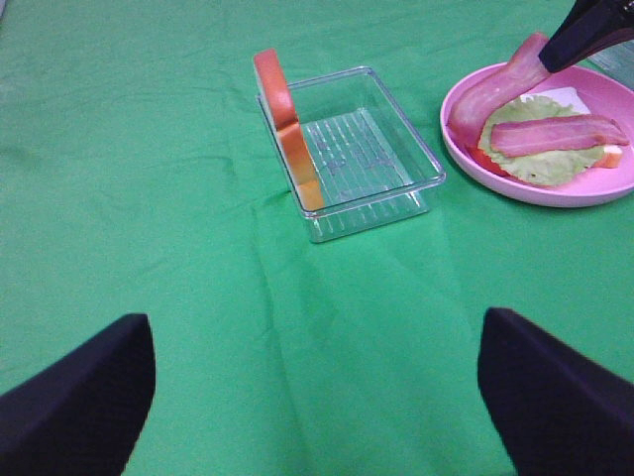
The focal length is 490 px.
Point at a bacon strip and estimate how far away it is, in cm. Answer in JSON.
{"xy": [584, 131], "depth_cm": 47.2}
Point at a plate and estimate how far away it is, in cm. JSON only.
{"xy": [604, 94], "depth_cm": 53.4}
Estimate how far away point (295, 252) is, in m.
0.445
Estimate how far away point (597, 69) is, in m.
0.591
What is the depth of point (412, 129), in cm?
46.9
